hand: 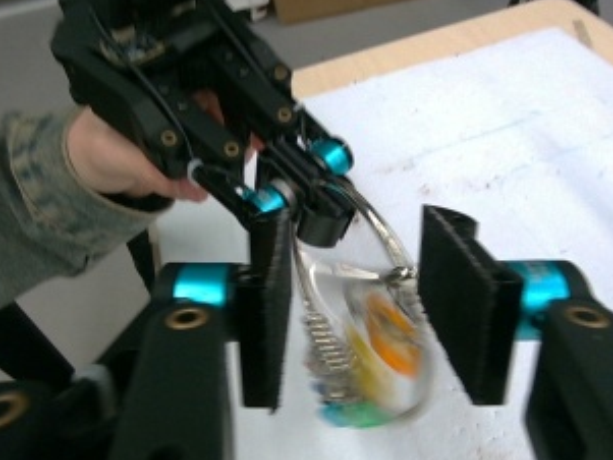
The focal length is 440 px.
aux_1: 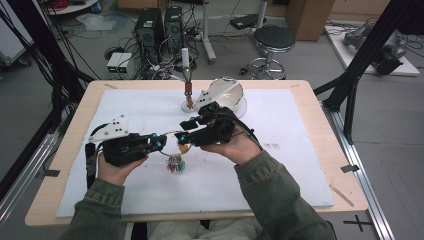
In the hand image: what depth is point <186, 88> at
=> approximately 192 mm
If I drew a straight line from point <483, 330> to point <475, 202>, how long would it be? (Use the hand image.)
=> approximately 331 mm
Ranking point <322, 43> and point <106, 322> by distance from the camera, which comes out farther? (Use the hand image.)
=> point <322, 43>
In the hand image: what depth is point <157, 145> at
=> approximately 160 mm
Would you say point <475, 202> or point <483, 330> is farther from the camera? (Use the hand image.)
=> point <475, 202>
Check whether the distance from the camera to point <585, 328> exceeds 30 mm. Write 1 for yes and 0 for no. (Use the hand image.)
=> 1
